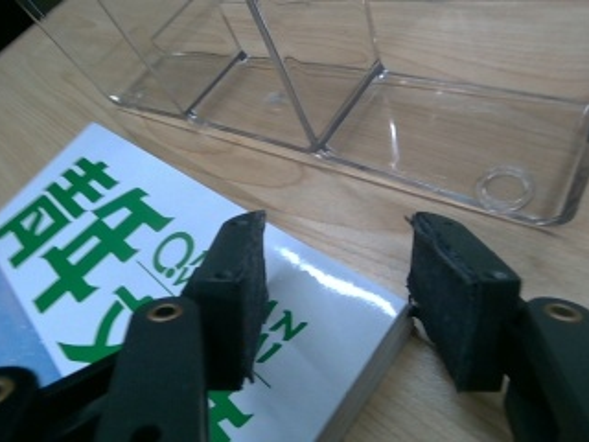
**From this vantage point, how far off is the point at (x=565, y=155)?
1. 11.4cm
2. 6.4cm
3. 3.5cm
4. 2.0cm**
1.

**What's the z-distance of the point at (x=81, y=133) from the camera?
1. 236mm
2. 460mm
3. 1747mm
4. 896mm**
1.

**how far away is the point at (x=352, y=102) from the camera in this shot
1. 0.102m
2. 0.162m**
2.

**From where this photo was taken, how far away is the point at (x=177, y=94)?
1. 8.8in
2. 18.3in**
1.

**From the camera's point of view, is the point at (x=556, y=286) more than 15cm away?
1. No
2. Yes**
1.

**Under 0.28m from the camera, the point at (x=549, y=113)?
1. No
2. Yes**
2.

